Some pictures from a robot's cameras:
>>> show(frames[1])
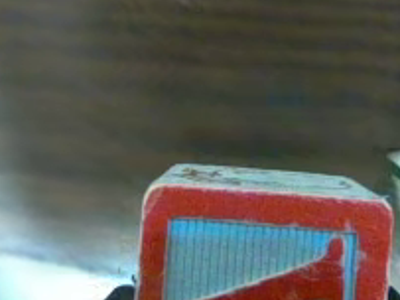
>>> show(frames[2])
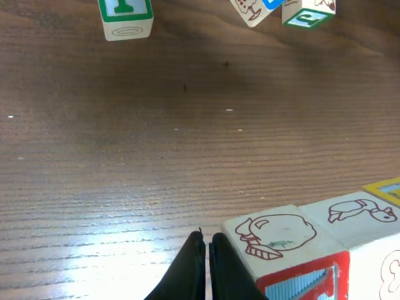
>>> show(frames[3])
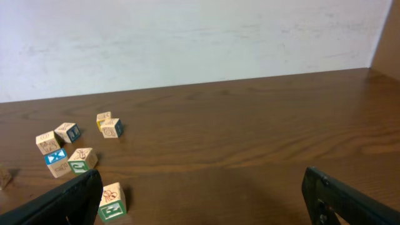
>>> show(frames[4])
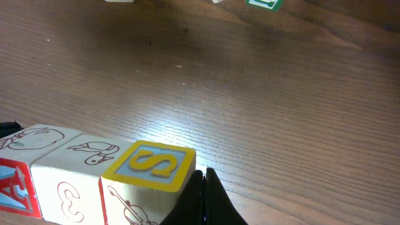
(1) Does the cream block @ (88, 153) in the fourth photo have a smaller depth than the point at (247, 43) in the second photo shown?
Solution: Yes
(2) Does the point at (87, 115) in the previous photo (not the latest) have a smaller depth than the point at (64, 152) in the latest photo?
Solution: No
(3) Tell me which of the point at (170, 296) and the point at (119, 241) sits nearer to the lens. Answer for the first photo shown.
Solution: point at (170, 296)
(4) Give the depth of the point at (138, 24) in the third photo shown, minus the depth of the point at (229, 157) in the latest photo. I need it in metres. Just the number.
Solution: 0.311
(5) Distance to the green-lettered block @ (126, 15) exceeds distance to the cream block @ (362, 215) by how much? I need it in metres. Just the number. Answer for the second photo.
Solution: 0.071
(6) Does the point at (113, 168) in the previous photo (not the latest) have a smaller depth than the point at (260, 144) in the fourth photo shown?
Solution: No
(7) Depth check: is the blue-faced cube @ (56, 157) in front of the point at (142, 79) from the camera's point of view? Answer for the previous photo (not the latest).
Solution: Yes
